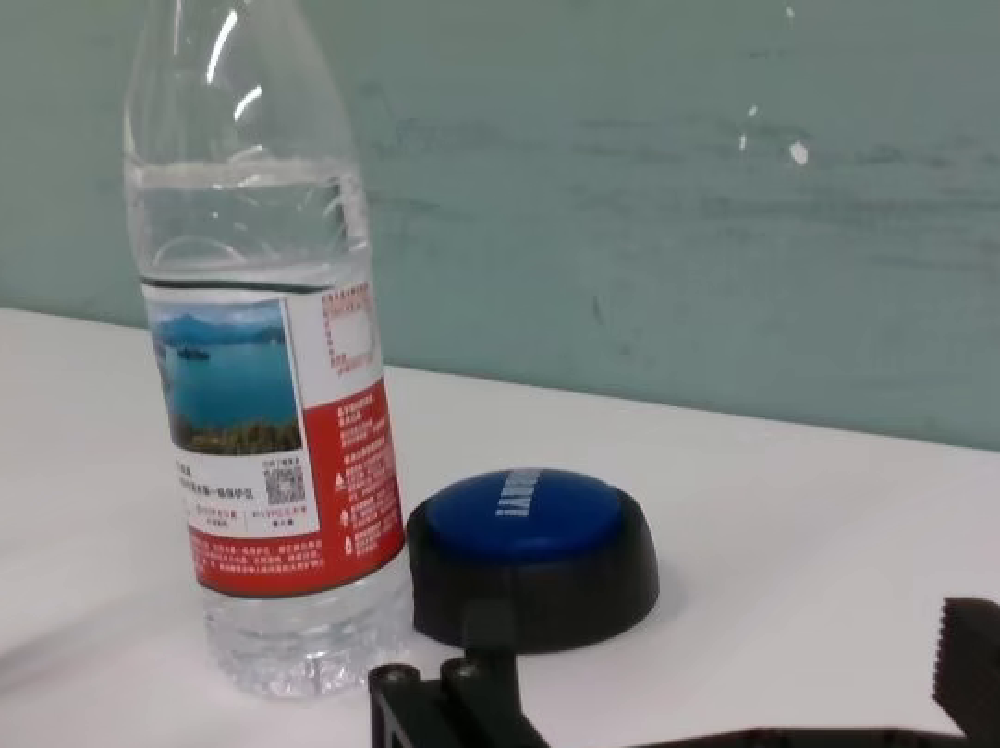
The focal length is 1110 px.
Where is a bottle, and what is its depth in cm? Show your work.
Position in the image: (248, 229)
Edges: (157, 357), (377, 331)
Size in pixels = sqrt((377 - 157)**2 + (357 - 331)**2) = 222 px
Real size ~ 5.9 cm
Distance from the camera = focal length * real size / size in pixels = 1110 * 5.9 / 222 = 29.5 cm
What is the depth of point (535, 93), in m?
0.563
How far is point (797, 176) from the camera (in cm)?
49.3
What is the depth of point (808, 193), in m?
0.492
